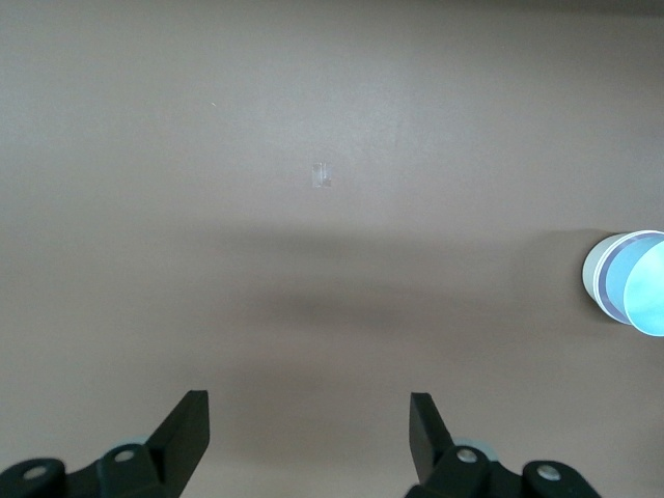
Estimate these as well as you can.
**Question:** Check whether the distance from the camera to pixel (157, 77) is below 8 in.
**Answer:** No

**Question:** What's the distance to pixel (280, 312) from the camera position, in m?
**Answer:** 0.554 m

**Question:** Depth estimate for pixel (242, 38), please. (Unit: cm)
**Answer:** 48.2 cm

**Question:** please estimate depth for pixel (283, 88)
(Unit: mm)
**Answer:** 493 mm

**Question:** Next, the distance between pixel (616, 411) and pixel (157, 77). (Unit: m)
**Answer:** 0.775 m

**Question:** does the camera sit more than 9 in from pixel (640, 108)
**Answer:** Yes

